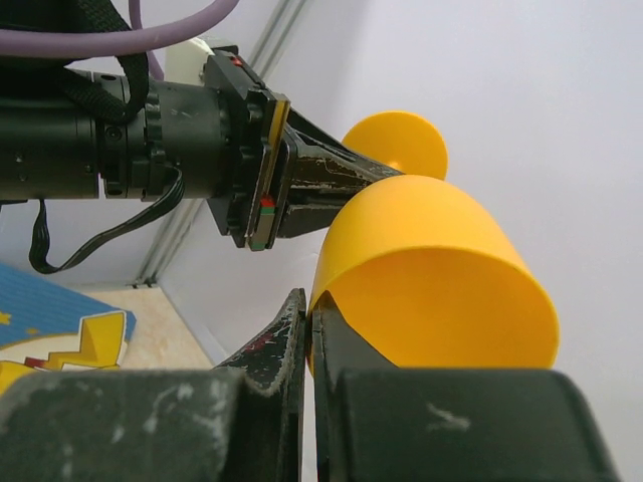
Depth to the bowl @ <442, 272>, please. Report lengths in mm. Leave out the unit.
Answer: 179
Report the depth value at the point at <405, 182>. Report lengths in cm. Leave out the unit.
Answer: 16.0
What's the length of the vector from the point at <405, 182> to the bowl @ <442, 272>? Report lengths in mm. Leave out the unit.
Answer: 48
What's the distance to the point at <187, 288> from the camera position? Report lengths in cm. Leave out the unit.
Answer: 73.7
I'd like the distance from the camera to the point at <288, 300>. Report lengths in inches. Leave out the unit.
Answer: 5.2
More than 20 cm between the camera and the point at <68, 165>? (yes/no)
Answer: No.
